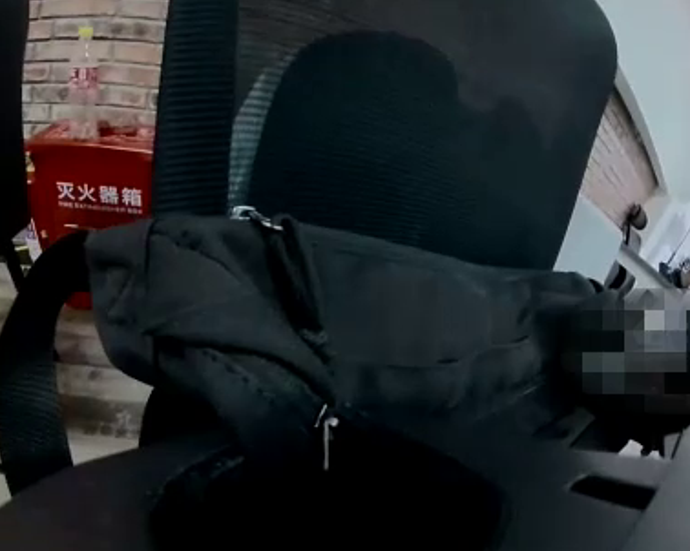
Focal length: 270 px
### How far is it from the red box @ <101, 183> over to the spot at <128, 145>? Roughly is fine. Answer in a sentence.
My estimate is 11 cm.

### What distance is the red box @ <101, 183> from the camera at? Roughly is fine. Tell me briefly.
Around 47 cm.

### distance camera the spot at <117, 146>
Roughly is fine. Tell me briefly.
Maybe 44 cm.

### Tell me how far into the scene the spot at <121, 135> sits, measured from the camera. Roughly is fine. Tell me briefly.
48 cm from the camera.

